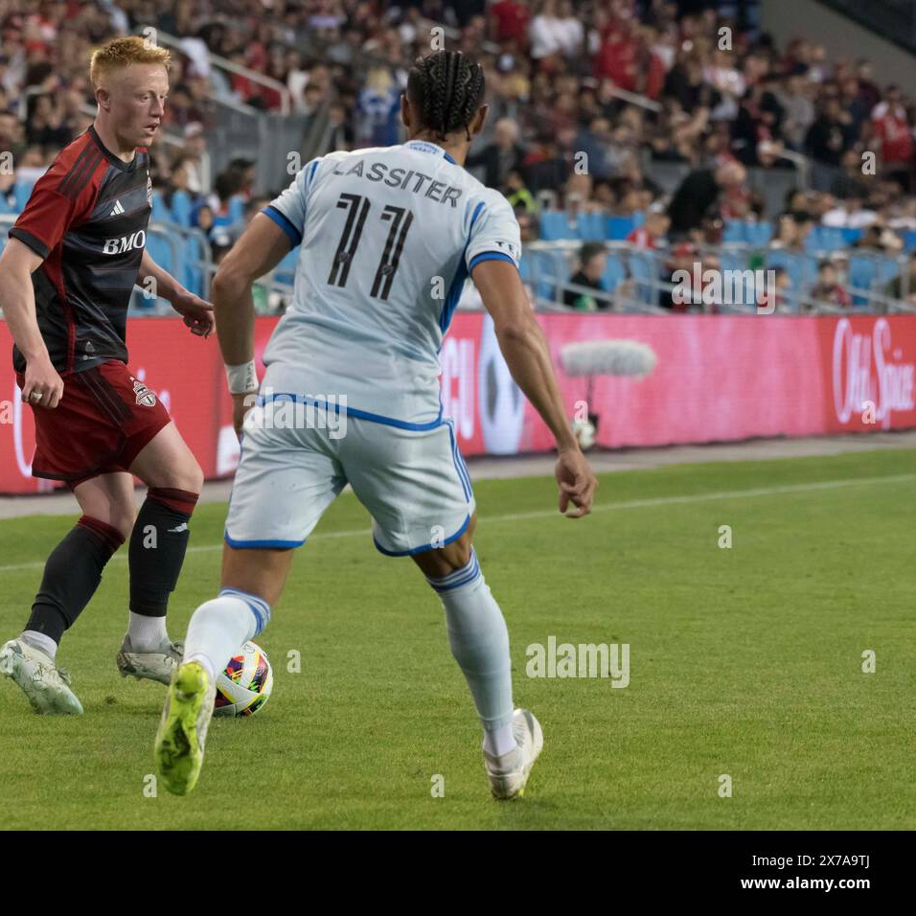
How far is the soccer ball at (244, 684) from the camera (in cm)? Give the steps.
Opposite edges: (258, 645), (221, 716)
Real span ≈ 29.0 cm
Apparent span = √((258 - 221)² + (716 - 645)²) = 80 px
Focal length ≈ 2040 px
Distance = focal length · real span / apparent span = 2040 · 29.0 / 80 = 739.5 cm
